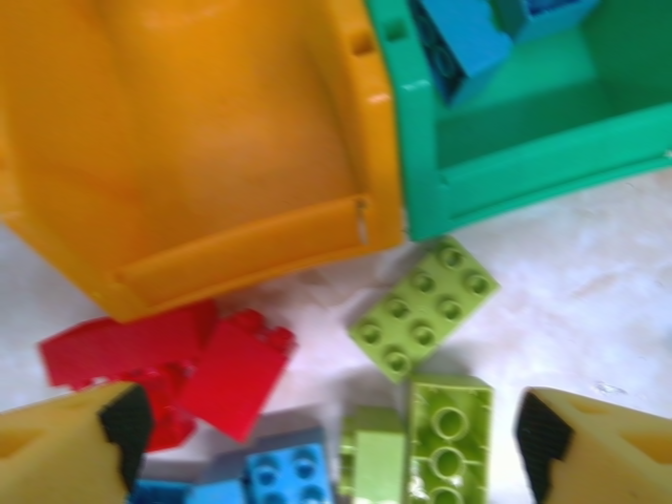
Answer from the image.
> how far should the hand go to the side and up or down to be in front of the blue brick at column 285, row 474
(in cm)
1.9cm to the left; 8.4cm down
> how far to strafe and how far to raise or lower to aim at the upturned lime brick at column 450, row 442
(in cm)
4.9cm to the right; 7.1cm down
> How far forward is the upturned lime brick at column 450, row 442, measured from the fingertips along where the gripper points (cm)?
4.9cm
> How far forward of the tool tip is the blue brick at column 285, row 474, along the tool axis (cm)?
4.4cm
